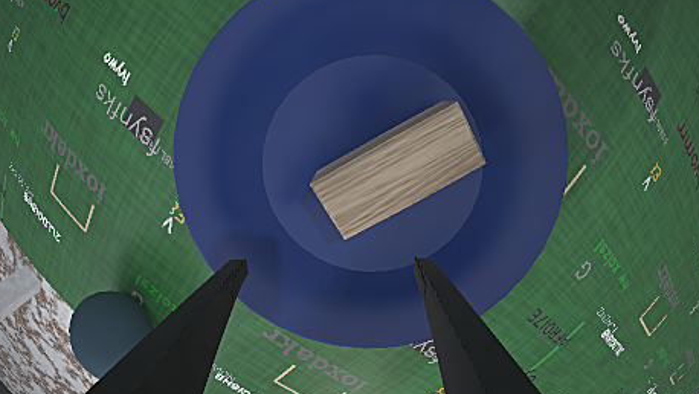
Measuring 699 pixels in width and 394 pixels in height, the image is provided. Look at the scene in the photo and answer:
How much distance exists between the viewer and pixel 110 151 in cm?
16.4

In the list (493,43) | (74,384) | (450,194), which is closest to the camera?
(493,43)

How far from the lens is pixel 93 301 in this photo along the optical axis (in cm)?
15.6

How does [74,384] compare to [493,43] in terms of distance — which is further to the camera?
[74,384]

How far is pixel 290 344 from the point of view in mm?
200

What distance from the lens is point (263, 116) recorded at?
15.1 centimetres

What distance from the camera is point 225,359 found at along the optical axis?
0.684ft

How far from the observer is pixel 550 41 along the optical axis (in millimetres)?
138

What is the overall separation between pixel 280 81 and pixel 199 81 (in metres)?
0.039

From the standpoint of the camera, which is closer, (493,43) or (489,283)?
(493,43)

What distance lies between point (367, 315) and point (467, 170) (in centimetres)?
9.8

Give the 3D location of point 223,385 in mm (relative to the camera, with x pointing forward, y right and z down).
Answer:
(219, -102, 154)

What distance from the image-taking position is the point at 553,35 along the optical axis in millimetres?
137

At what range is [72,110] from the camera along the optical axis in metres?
0.156

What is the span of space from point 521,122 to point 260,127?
130 mm

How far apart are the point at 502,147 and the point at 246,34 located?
135 millimetres

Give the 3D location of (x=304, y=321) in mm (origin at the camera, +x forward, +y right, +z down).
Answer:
(171, -25, 70)
